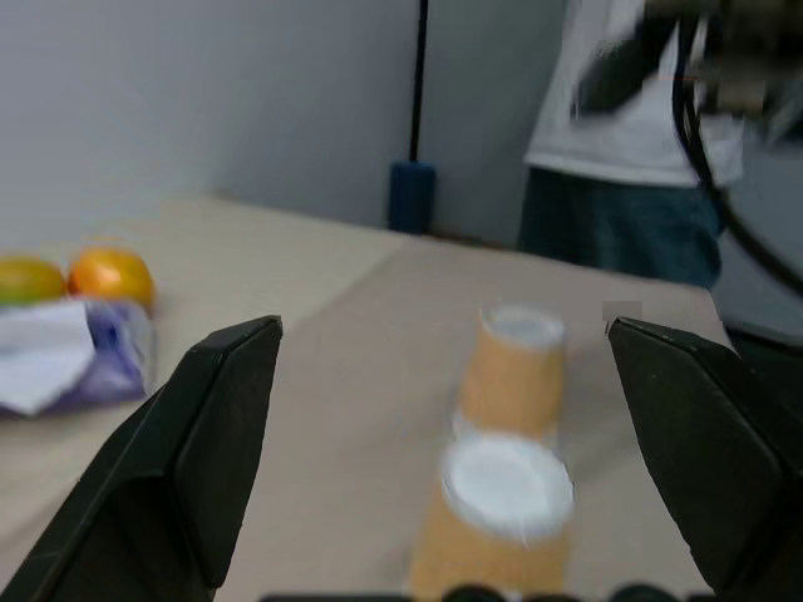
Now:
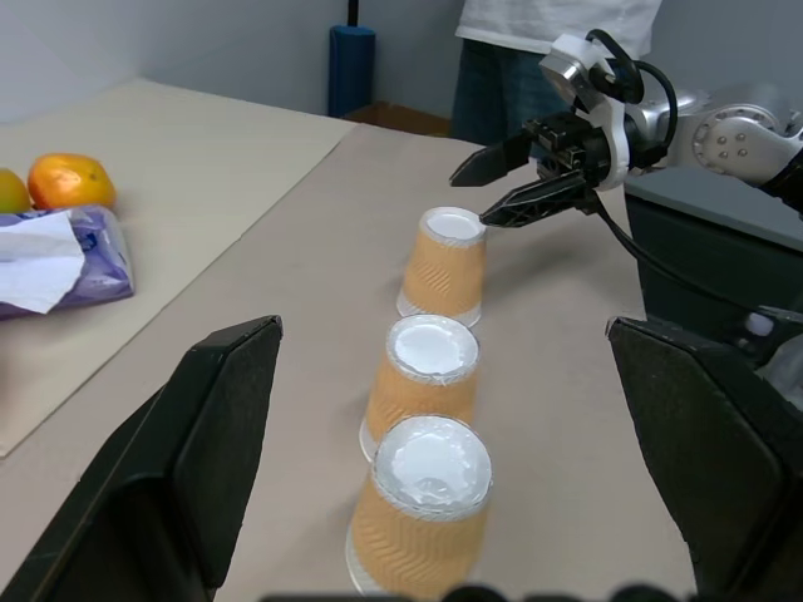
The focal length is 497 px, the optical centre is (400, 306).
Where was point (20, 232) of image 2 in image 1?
[30, 320]
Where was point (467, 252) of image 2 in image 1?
[540, 357]
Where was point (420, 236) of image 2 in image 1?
[482, 336]
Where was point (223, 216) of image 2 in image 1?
hidden
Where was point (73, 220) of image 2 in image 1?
[92, 310]
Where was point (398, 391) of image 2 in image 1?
[451, 543]
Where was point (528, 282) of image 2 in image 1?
[616, 403]
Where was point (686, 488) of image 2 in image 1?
on the gripper
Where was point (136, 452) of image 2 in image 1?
on the gripper
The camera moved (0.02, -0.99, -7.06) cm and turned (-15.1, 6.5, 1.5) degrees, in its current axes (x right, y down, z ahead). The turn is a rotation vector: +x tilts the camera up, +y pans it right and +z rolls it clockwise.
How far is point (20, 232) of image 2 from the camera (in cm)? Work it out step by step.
In image 1: (30, 320)
Lens distortion: small
With the camera's turn undone = (30, 320) rotated by (15.1, -6.5, -1.5) degrees = (-79, 193)
Disparity in x = -79 − 20 = -99 px
Pixels from centre = -79 − 400 = -479 px
Depth = (focal length × move right − pixels from centre × move ahead) / disparity = (497 × 0.02 − (-479) × (-7.06)) / (-99) = (9.94 − 3381.74) / (-99) = -3371.8 / (-99) = 34.1 cm
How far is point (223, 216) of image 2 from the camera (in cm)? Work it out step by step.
In image 1: hidden, so can't triangulate
Depth ≈ 51.0 cm
